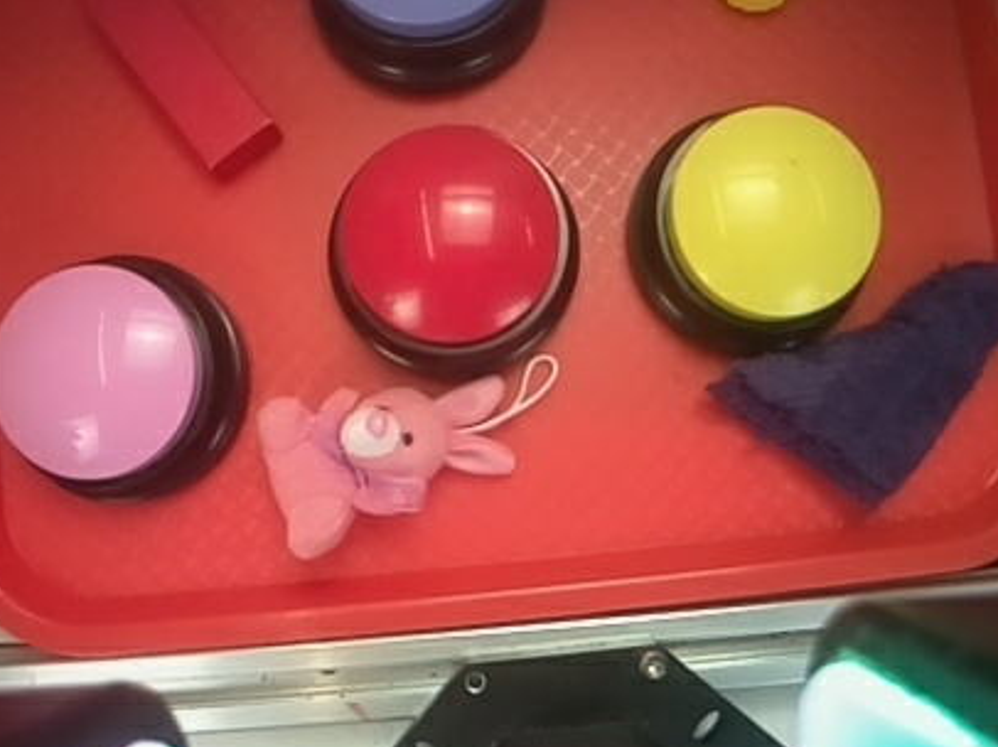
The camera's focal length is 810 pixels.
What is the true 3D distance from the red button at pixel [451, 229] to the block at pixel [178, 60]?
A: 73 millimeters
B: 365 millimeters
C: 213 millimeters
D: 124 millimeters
D
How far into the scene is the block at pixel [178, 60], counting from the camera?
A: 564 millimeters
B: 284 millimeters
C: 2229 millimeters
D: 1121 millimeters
B
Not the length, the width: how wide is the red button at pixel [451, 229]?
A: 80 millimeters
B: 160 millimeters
A
